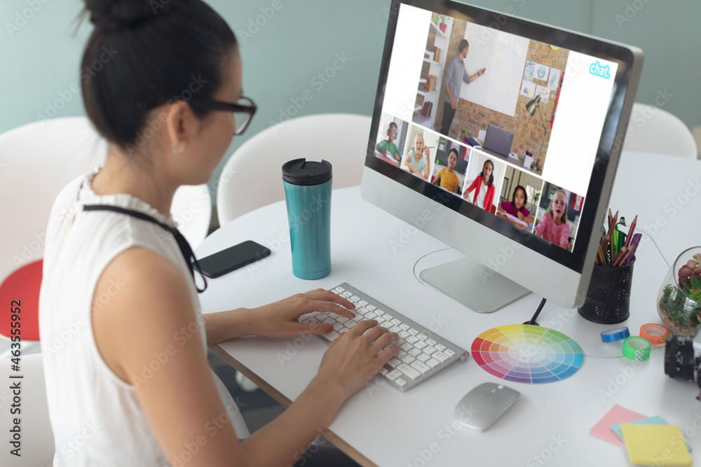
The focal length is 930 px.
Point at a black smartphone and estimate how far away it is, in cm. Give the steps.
Location: (233, 258)
Opposite edges: (201, 268), (268, 248)
Apparent span = √((268 - 201)² + (268 - 248)²) = 70 px
Physical span ≈ 12.2 cm
Distance from the camera = focal length × physical span / apparent span = 930 × 12.2 / 70 = 162.1 cm
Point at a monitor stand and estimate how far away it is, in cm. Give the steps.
Location: (474, 284)
Opposite edges: (422, 272), (528, 293)
Apparent span = √((528 - 422)² + (293 - 272)²) = 108 px
Physical span ≈ 17.7 cm
Distance from the camera = focal length × physical span / apparent span = 930 × 17.7 / 108 = 152.4 cm
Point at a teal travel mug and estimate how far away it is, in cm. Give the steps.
Location: (309, 215)
Opposite edges: (305, 159), (313, 279)
Apparent span = √((313 - 305)² + (279 - 159)²) = 120 px
Physical span ≈ 19.5 cm
Distance from the camera = focal length × physical span / apparent span = 930 × 19.5 / 120 = 151.1 cm
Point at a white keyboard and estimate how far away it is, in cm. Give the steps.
Location: (409, 342)
Opposite edges: (305, 314), (445, 366)
Apparent span = √((445 - 305)² + (366 - 314)²) = 149 px
Physical span ≈ 21.7 cm
Distance from the camera = focal length × physical span / apparent span = 930 × 21.7 / 149 = 135.4 cm
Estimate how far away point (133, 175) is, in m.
1.177
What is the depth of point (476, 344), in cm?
137.7
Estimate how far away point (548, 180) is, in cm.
131.4
